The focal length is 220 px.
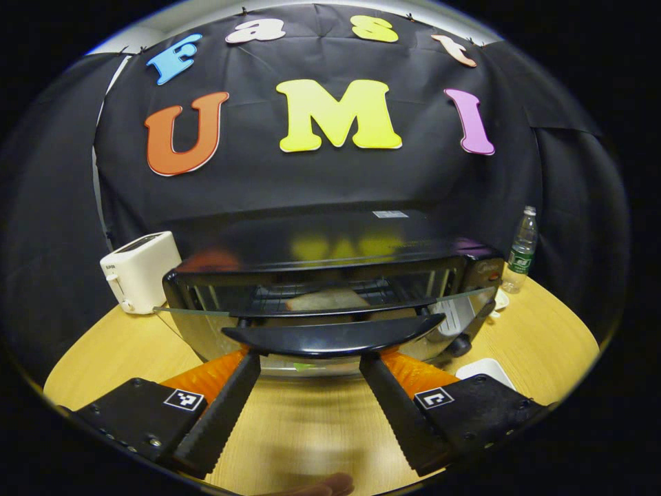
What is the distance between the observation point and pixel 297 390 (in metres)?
0.21

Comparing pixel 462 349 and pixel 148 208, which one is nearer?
pixel 462 349

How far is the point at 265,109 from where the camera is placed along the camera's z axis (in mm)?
488

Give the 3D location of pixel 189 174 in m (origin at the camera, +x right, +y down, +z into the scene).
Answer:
(-0.402, -0.246, 0.507)

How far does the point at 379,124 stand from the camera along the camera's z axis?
0.52 meters

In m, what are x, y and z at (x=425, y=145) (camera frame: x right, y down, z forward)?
(0.283, -0.337, 0.536)

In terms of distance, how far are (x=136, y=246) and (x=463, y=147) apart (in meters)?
0.94

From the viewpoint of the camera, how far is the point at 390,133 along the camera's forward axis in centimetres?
52.4

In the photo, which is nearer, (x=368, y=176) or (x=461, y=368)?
(x=461, y=368)

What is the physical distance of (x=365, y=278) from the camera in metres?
0.16

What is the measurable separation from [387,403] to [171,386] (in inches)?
4.10

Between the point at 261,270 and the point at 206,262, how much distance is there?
0.06 metres

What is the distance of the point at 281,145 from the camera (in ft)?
1.69

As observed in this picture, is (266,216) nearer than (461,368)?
No

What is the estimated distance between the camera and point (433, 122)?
1.699ft

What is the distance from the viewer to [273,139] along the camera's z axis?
51.1cm

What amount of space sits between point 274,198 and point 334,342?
0.52 meters

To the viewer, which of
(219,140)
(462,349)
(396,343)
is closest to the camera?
(396,343)

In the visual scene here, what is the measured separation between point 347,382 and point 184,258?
60.7cm

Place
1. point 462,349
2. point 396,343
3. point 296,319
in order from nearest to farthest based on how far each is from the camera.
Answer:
1. point 396,343
2. point 296,319
3. point 462,349

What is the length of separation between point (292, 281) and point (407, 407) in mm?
118

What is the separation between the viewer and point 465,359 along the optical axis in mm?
232

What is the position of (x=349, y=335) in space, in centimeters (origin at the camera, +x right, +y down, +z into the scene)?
(1.0, 5.1, 10.4)
